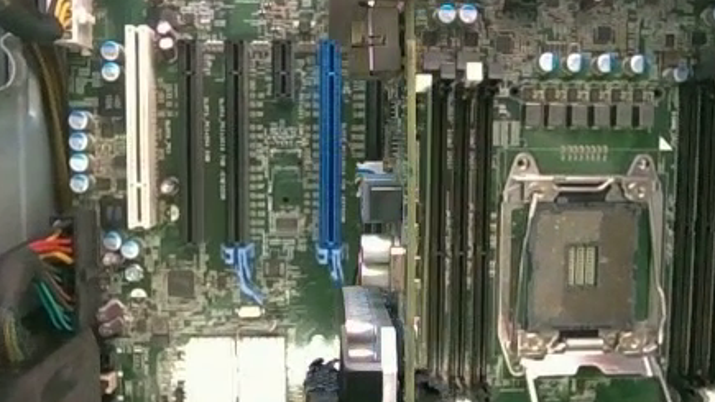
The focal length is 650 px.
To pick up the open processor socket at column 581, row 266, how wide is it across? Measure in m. The open processor socket at column 581, row 266: about 0.076 m.
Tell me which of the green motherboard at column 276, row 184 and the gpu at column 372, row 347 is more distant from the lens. That's the green motherboard.
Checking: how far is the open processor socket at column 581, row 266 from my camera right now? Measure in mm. I'd say 297 mm.
